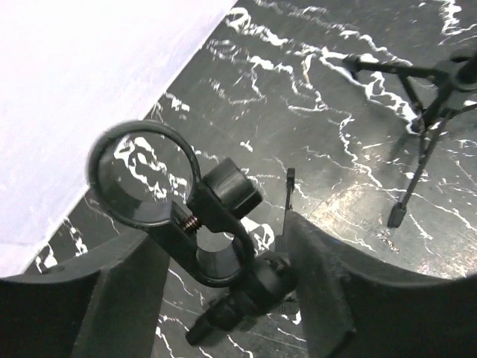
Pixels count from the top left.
the tripod stand @ <455, 74> L-R distance from jaws = right: 158 mm
